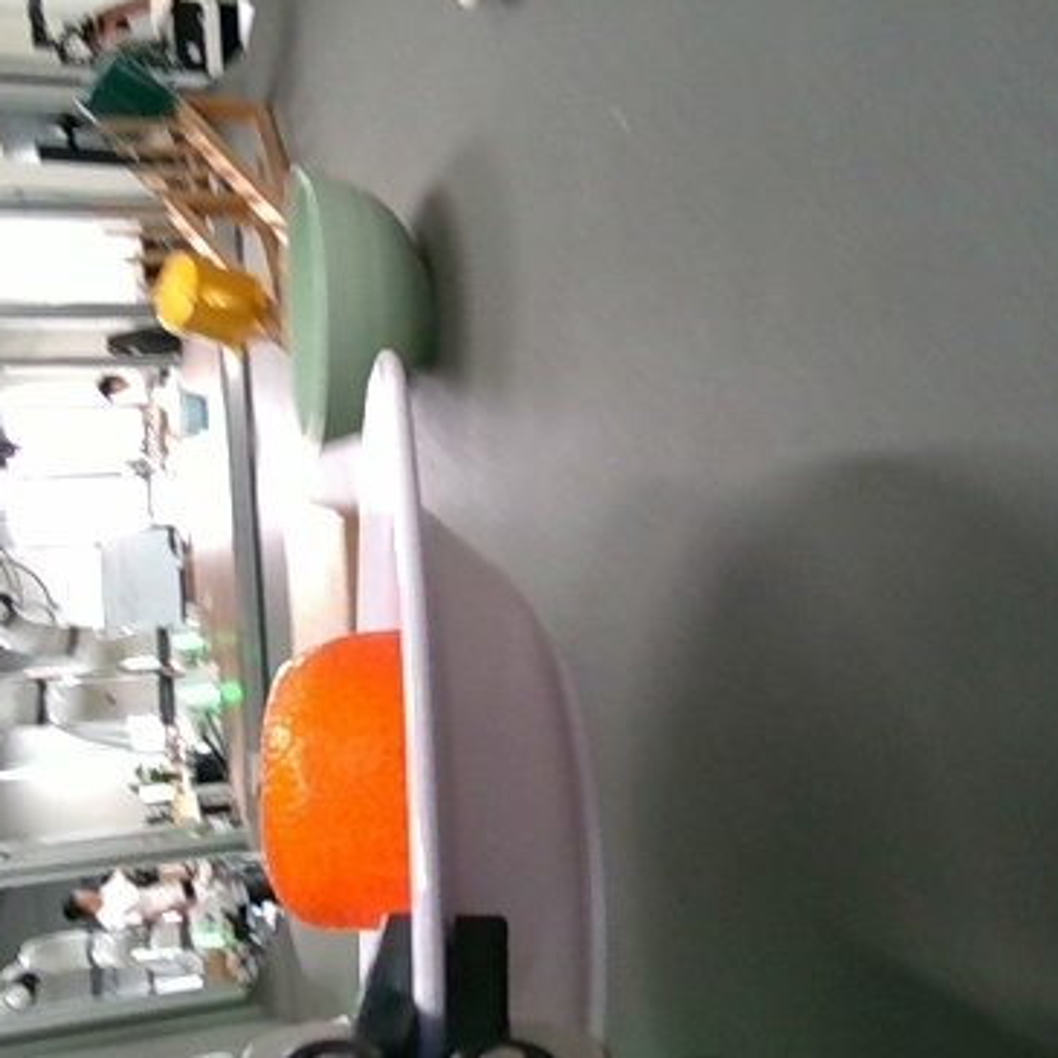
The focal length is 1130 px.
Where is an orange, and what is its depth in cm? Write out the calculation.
Position in the image: (334, 801)
Opposite edges: (334, 639), (334, 926)
Size in the image = 926 - 639 = 287 px
Physical size ~ 5.8 cm
Depth = focal length * physical size / size in the image = 1130 * 5.8 / 287 = 22.8 cm
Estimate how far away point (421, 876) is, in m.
0.15
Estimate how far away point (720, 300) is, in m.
0.27
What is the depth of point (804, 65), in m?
0.23
